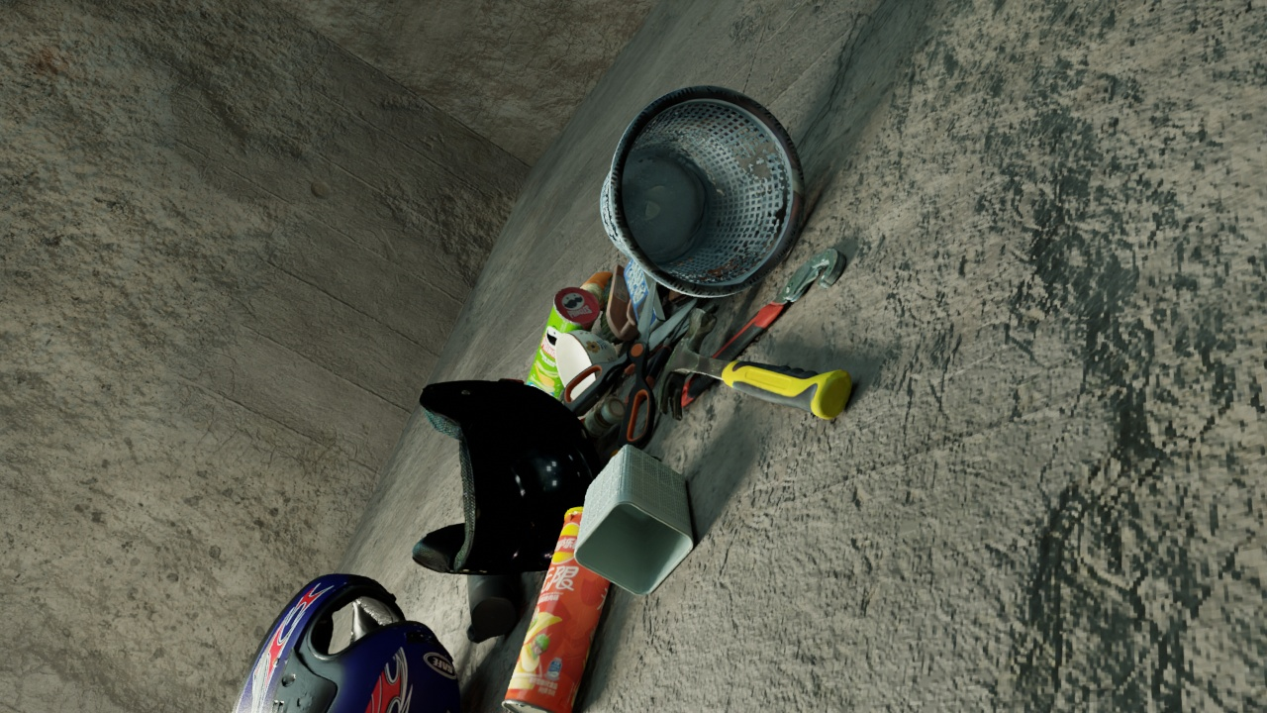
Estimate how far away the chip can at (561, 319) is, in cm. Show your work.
Opposite edges: (585, 288), (538, 388)
Actual size across the line of sight ≈ 17.5 cm
Size in pixels = √((585 − 538)² + (388 − 288)²) = 110 px
Focal length ≈ 910 px
Distance = focal length × actual size / size in pixels = 910 × 17.5 / 110 = 144.8 cm
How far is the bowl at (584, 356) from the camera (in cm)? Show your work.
Opposite edges: (570, 331), (570, 402)
Actual size across the line of sight ≈ 10.3 cm
Size in pixels = 402 − 331 = 71 px
Distance = focal length × actual size / size in pixels = 910 × 10.3 / 71 = 132.0 cm
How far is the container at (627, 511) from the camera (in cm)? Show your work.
Opposite edges: (669, 467), (605, 578)
Actual size across the line of sight ≈ 12.8 cm
Size in pixels = √((669 − 605)² + (578 − 467)²) = 128 px
Distance = focal length × actual size / size in pixels = 910 × 12.8 / 128 = 91.0 cm
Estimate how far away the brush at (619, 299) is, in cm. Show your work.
Opposite edges: (616, 265), (633, 340)
Actual size across the line of sight ≈ 11.5 cm
Size in pixels = √((633 − 616)² + (340 − 265)²) = 77 px
Distance = focal length × actual size / size in pixels = 910 × 11.5 / 77 = 135.9 cm
